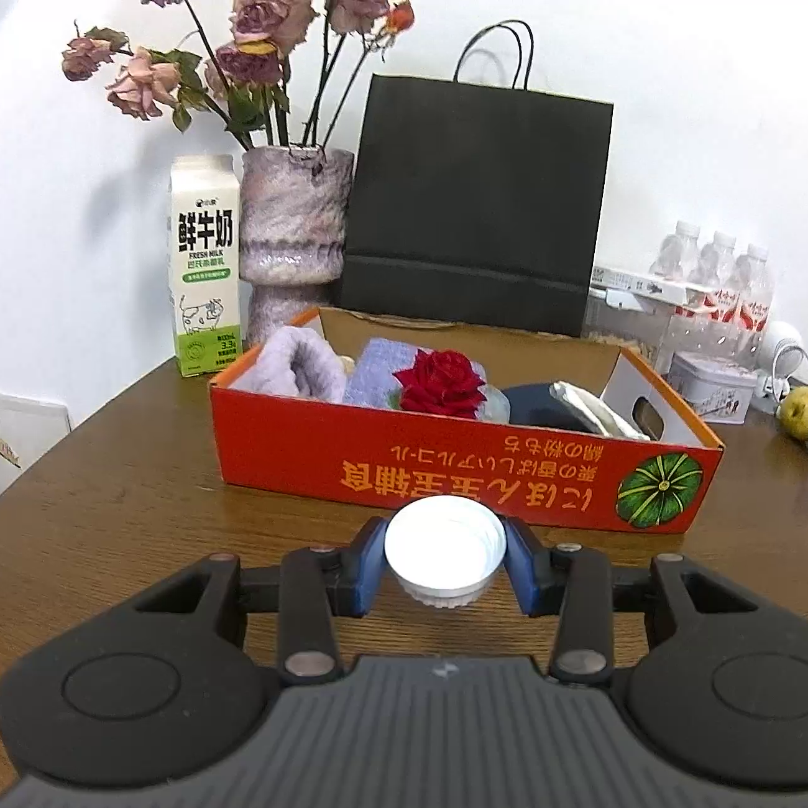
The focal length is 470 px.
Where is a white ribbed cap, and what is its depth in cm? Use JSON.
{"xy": [447, 550], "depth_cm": 13.4}
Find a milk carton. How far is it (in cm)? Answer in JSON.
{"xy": [206, 265], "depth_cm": 40.5}
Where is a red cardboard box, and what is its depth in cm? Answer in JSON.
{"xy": [462, 479], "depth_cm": 27.2}
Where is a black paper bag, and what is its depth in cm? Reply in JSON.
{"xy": [478, 206], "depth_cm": 42.7}
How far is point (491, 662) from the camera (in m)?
0.060
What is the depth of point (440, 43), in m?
0.436
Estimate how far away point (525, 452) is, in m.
0.261
